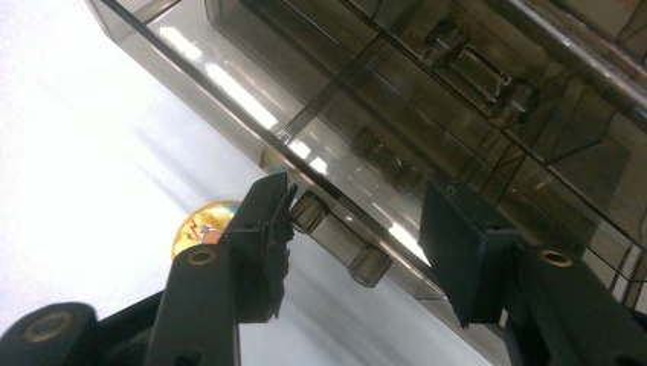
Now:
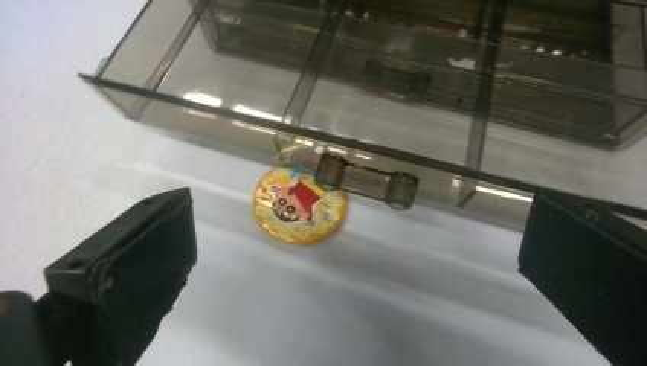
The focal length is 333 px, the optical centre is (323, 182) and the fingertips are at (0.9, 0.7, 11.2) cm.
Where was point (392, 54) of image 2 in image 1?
[393, 132]
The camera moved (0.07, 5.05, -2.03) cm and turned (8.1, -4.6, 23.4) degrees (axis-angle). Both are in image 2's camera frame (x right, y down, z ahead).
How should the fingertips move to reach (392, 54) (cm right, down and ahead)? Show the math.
In image 1: (393, 132)
Lens distortion: small
Without the rotation = (393, 132) rotated by (-8.1, 4.6, -23.4) degrees = (403, 149)
Shift in y = 149 - 54 = 95 px
Pixels from centre = 149 - 182 = -33 px
Depth = (focal length * move down - pixels from centre * move ahead) / shift = (333 * 5.05 - (-33) * (-2.03)) / 95 = (1681.65 - 66.99) / 95 = 1614.66 / 95 = 17.0 cm
Right of the camera = (x - centre x) * depth / focal length = (392 - 323) * 17.0 / 333 = 3.5 cm
Down from the camera = (y - centre y) * depth / focal length = (54 - 182) * 17.0 / 333 = -6.5 cm
From the fingertips = (right, down, depth) - fingertips = (3.5, -6.5, 17.0) - (0.9, 0.7, 11.2) = (2.6, -7.2, 5.8) cm
Is that point where the fingertips would close? no
